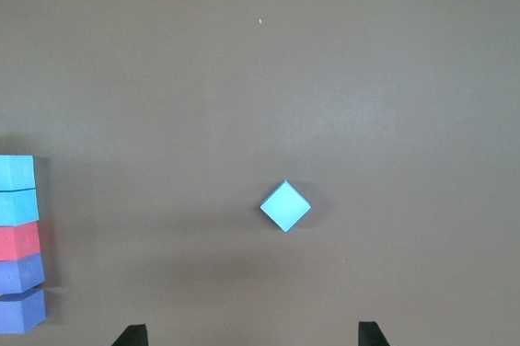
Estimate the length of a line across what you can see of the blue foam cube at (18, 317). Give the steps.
Real size ≈ 7.0 cm
Edges: (15, 294), (20, 333)
Size in pixels = √((20 - 15)² + (333 - 294)²) = 39 px
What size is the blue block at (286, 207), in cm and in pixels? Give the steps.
Real size ≈ 6.3 cm
Edges: (272, 193), (299, 219)
Size in pixels = √((299 - 272)² + (219 - 193)²) = 37 px
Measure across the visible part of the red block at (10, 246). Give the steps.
Real size ≈ 5.8 cm
Edges: (8, 226), (12, 259)
Size in pixels = √((12 - 8)² + (259 - 226)²) = 33 px
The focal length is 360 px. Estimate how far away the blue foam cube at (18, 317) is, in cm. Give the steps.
Distance = focal length · real size / size in pixels = 360 · 7.0 / 39 = 64.6 cm
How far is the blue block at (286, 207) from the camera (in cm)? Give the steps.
Distance = focal length · real size / size in pixels = 360 · 6.3 / 37 = 61.3 cm
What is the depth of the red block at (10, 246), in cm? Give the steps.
Distance = focal length · real size / size in pixels = 360 · 5.8 / 33 = 63.3 cm
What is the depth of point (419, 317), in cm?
66.8
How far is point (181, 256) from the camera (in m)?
0.669
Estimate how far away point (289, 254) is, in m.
0.661
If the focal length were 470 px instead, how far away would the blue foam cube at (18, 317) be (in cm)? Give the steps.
Distance = focal length · real size / size in pixels = 470 · 7.0 / 39 = 84.4 cm
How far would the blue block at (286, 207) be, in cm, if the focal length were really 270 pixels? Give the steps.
Distance = focal length · real size / size in pixels = 270 · 6.3 / 37 = 46.0 cm
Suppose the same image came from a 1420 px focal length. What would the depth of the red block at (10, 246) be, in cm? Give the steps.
Distance = focal length · real size / size in pixels = 1420 · 5.8 / 33 = 249.6 cm
